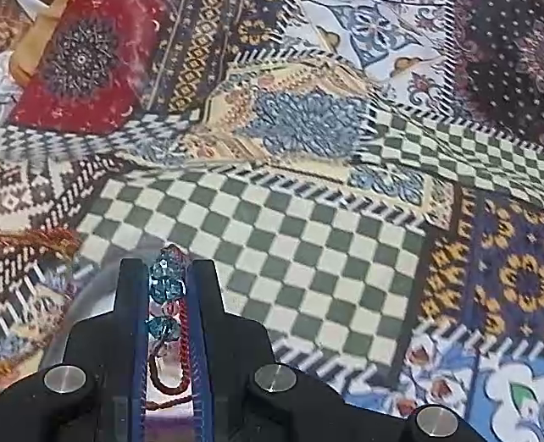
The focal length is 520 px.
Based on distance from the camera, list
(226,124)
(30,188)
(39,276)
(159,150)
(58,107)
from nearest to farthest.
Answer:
(39,276) < (30,188) < (159,150) < (226,124) < (58,107)

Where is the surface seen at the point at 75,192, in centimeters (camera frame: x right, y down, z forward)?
(-13.3, -1.8, 33.9)

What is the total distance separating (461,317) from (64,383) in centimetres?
25.7

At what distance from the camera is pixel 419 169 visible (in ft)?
1.197

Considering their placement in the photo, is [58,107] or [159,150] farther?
[58,107]

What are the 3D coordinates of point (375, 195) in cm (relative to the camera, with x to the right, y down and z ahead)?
(6.7, -1.5, 33.5)

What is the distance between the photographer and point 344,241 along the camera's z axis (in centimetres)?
31.4

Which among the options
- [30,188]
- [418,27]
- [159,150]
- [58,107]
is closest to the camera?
[30,188]

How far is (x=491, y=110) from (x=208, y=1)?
0.357 m

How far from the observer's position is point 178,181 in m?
0.336

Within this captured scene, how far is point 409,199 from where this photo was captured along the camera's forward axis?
1.102 ft

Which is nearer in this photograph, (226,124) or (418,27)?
(226,124)

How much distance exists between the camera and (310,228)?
32.0cm

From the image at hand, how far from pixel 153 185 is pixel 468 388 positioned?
0.749 ft

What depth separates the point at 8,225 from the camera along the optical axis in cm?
31.9

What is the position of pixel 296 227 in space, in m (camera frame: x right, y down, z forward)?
(0.015, 0.004, 0.320)

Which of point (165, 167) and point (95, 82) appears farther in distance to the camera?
point (95, 82)

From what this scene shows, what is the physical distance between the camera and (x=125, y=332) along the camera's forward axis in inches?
3.56

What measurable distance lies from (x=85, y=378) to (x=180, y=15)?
0.579m

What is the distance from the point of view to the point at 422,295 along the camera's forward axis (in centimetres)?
29.7

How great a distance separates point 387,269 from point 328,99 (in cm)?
21.8

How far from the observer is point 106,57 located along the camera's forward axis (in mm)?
574

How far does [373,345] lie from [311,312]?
0.129 ft
